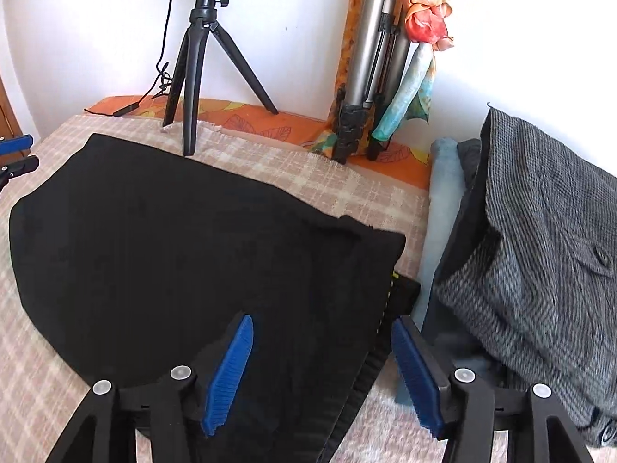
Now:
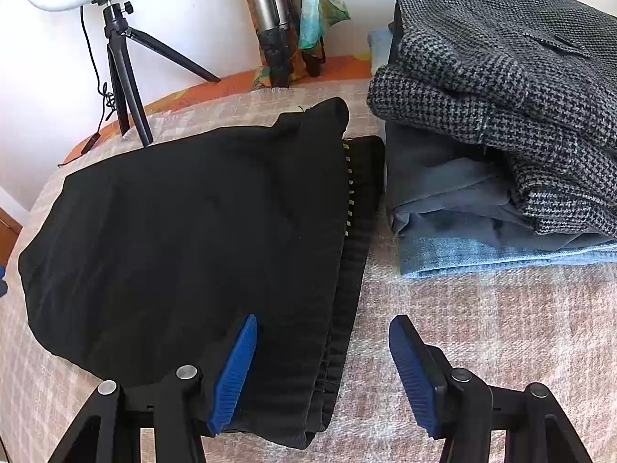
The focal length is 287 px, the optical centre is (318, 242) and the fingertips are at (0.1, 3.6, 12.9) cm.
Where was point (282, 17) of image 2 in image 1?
[370, 94]
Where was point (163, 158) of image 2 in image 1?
[203, 183]
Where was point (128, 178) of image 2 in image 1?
[158, 180]
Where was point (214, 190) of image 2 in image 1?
[249, 246]
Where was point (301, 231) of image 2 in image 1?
[329, 340]
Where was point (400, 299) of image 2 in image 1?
[386, 418]
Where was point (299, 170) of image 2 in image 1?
[343, 281]
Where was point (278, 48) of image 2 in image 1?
[354, 127]
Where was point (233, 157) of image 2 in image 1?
[280, 228]
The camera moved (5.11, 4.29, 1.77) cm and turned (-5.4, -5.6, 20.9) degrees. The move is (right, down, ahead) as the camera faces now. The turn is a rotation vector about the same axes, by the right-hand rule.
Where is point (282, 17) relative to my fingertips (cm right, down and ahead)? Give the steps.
Same point in image 1: (370, 94)
Lens distortion: too large to triangulate
Depth ≈ 21.0 cm
Right of the camera ≈ -3.5 cm
Down from the camera ≈ -21.6 cm
From the fingertips = (right, down, depth) - fingertips = (-3.5, -21.6, 21.0) - (0.1, 3.6, 12.9) = (-3.6, -25.2, 8.1) cm
Between the fingers? no
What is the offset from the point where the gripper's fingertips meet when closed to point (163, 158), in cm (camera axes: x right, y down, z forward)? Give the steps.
Same point in image 1: (203, 183)
Lens distortion: too large to triangulate
Depth ≈ 24.0 cm
Right of the camera ≈ -15.0 cm
Down from the camera ≈ -8.1 cm
From the fingertips = (right, down, depth) - fingertips = (-15.0, -8.1, 24.0) - (0.1, 3.6, 12.9) = (-15.1, -11.7, 11.1) cm
Between the fingers? no
